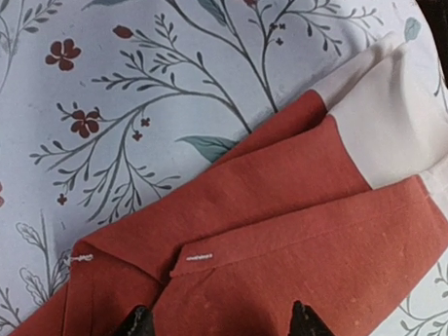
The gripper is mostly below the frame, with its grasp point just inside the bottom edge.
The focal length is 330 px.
In order to align with the cloth located at x=373, y=182, should the arm translate left or right? right
How far in front of the tool tip does the cloth located at x=373, y=182 sit along the gripper's pointing direction, ignoring sideways offset? 53 mm
